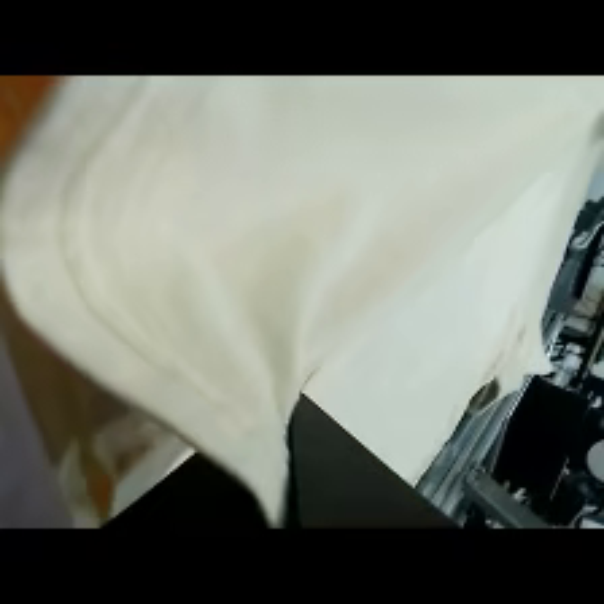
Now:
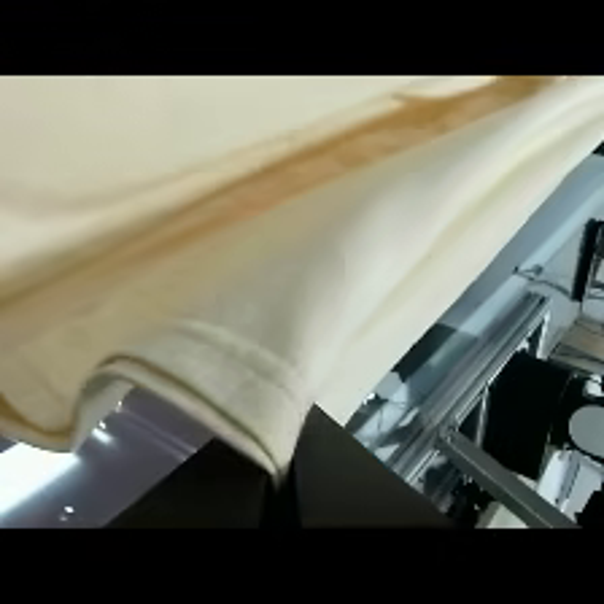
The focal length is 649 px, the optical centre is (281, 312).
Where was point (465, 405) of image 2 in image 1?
[487, 441]
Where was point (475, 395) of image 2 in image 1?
[497, 428]
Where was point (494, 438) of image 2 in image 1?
[508, 459]
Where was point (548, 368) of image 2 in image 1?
[567, 396]
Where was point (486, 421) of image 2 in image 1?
[502, 446]
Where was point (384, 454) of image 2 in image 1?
hidden
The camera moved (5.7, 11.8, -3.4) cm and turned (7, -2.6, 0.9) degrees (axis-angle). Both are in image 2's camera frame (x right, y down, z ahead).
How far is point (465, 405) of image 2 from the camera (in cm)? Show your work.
In image 1: (487, 441)
Lens distortion: small
With the camera's turn undone = (487, 441) rotated by (-7, 2.6, -0.9) degrees = (530, 525)
Disparity in y = 525 − 405 = 120 px
Pixels from centre = 525 − 312 = 213 px
Depth = (focal length × move down − pixels from centre × move ahead) ÷ disparity = (649 × 11.8 − 213 × (-3.4)) ÷ 120 = (7658.2 − (-724.2)) ÷ 120 = 8382.4 ÷ 120 = 69.9 cm
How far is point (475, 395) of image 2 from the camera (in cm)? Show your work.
In image 1: (497, 428)
Lens distortion: small
With the camera's turn undone = (497, 428) rotated by (-7, 2.6, -0.9) degrees = (540, 511)
Disparity in y = 511 − 395 = 116 px
Pixels from centre = 511 − 312 = 199 px
Depth = (focal length × move down − pixels from centre × move ahead) ÷ disparity = (649 × 11.8 − 199 × (-3.4)) ÷ 116 = (7658.2 − (-676.6)) ÷ 116 = 8334.8 ÷ 116 = 71.9 cm
